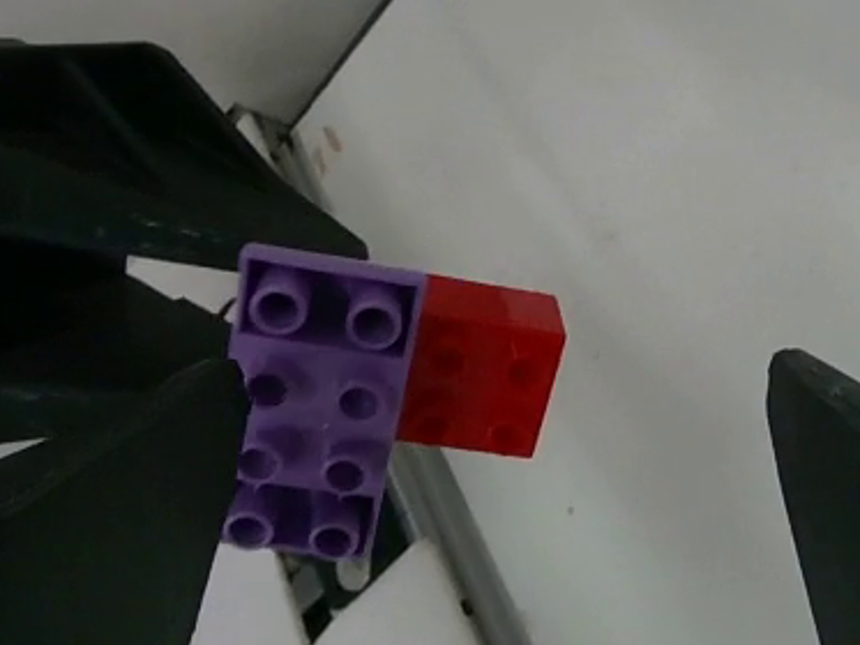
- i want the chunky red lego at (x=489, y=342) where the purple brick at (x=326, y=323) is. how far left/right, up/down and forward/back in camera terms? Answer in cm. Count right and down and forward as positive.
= -2.8, -0.4, -0.5
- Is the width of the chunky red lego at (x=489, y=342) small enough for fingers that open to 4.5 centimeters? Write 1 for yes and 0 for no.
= 1
